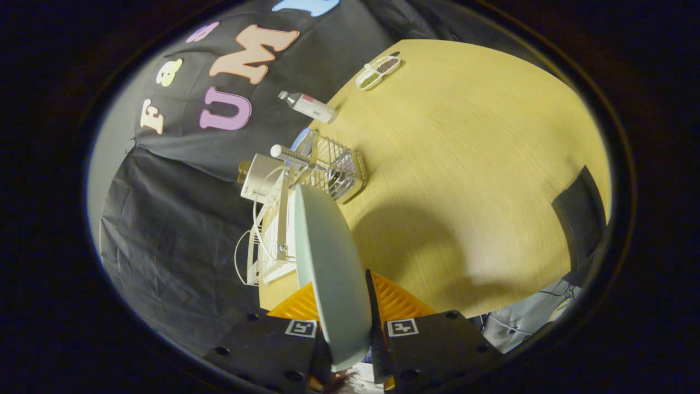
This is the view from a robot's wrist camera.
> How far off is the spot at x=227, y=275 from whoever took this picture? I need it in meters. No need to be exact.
Roughly 0.71 m.
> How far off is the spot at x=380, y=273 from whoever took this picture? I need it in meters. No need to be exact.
Roughly 0.20 m.
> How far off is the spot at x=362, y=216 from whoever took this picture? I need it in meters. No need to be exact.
Roughly 0.26 m.
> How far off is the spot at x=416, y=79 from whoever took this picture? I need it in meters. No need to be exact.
Roughly 0.24 m.
